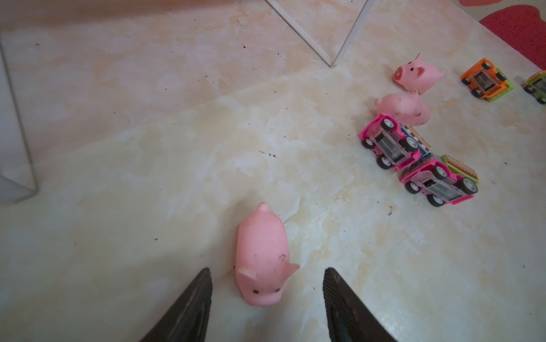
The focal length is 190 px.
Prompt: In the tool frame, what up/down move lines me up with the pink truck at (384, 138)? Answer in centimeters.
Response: Move 3.3 centimeters up.

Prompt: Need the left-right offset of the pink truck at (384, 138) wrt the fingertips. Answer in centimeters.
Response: Best guess: 10.1 centimeters right.

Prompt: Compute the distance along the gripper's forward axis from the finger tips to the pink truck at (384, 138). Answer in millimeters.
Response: Estimated 99 millimeters.

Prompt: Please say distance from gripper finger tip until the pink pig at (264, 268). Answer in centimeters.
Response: That's about 0.4 centimeters.

